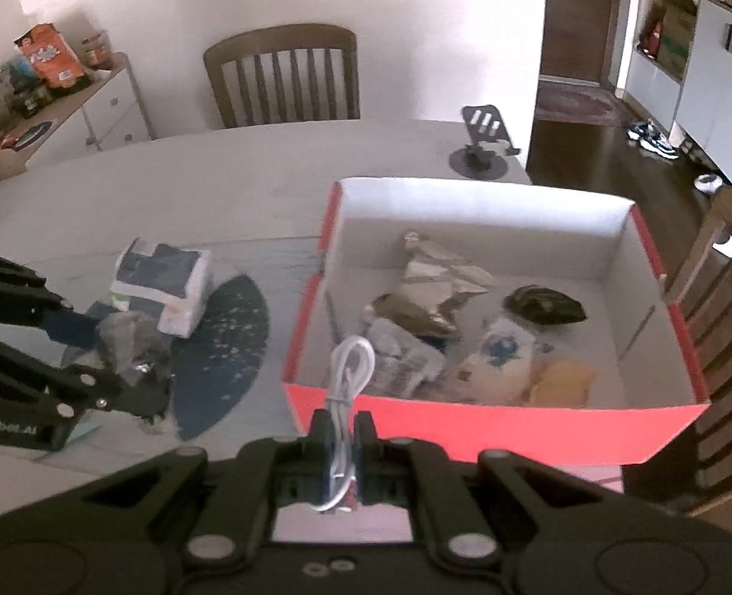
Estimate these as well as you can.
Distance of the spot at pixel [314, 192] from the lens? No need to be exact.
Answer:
544 mm
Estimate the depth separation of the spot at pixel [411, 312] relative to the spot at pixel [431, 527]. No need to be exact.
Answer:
319 mm
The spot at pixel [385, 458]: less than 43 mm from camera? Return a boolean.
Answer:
false
